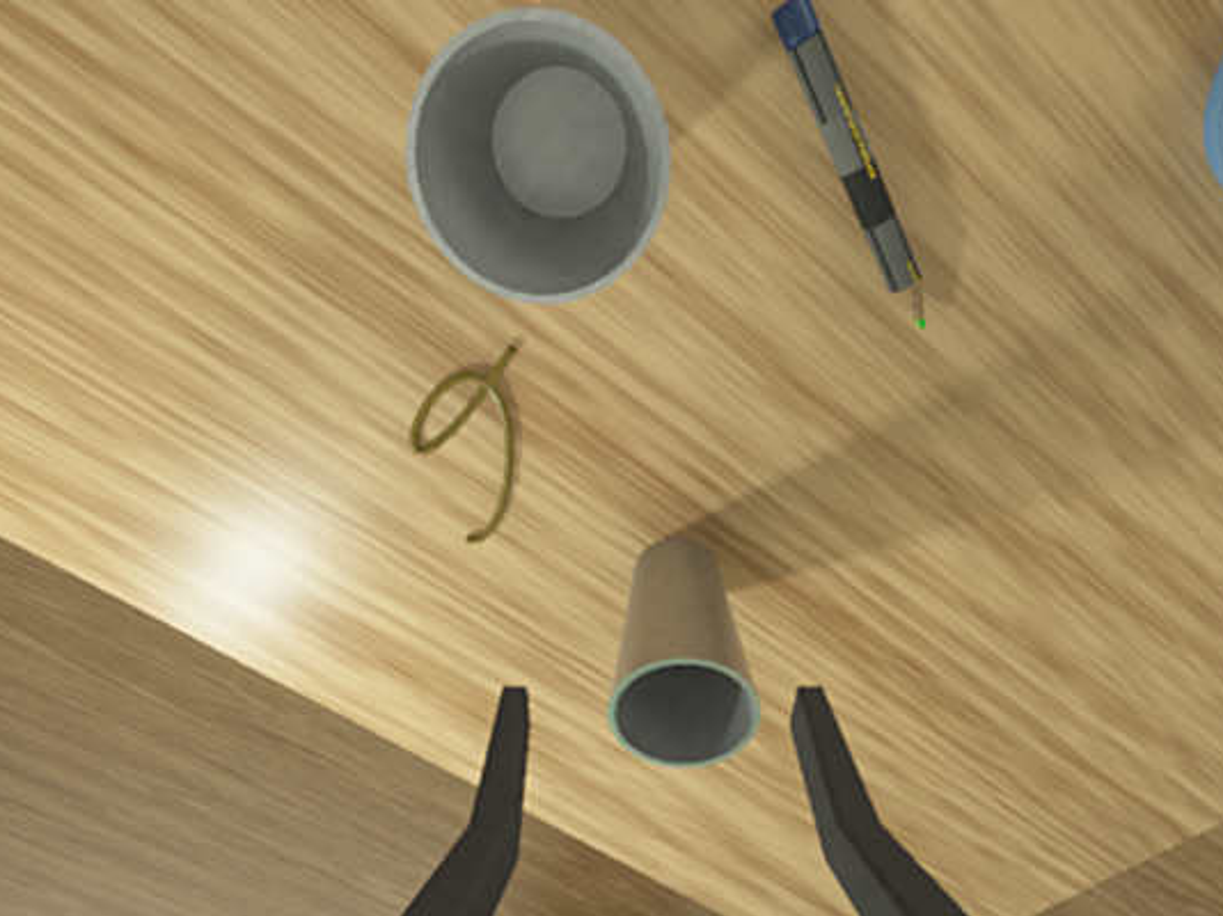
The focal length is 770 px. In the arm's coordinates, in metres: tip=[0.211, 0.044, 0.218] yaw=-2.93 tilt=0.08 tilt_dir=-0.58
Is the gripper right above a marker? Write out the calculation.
Marker: pixel (850, 149)
Where the gripper would land: (651, 284)
Error right in the image ~ 0.074 m
Error up in the image ~ 0.055 m
Image right, in the arm's axes = (cos(yaw), sin(yaw)) = (cos(-2.93), sin(-2.93)) = (-0.978, -0.210)
Image up, in the arm's axes = (-sin(yaw), cos(yaw)) = (0.210, -0.978)
Move = error right * image right + error up * image up = 0.074 * (-0.978, -0.210) + 0.055 * (0.210, -0.978) = (-0.061, -0.069) m
Target = tip + move = (0.211, 0.044) + (-0.061, -0.069) = (0.150, -0.025) m
Distance to move = sqrt((-0.061)**2 + (-0.069)**2) = 0.092 m
Lined up (within 0.02 m)? 0.092 >= 0.02, so no
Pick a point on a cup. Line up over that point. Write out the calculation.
Cup: pixel (539, 156)
Where the gripper would land: (651, 284)
Error right in the image ~ -0.046 m
Error up in the image ~ 0.051 m
Image right, in the arm's axes = (cos(yaw), sin(yaw)) = (cos(-2.93), sin(-2.93)) = (-0.978, -0.210)
Image up, in the arm's axes = (-sin(yaw), cos(yaw)) = (0.210, -0.978)
Move = error right * image right + error up * image up = -0.046 * (-0.978, -0.210) + 0.051 * (0.210, -0.978) = (0.056, -0.040) m
Target = tip + move = (0.211, 0.044) + (0.056, -0.040) = (0.267, 0.004) m
Distance to move = sqrt(0.056**2 + (-0.040)**2) = 0.069 m
Already lined up (within 0.02 m)? 0.069 >= 0.02, so no
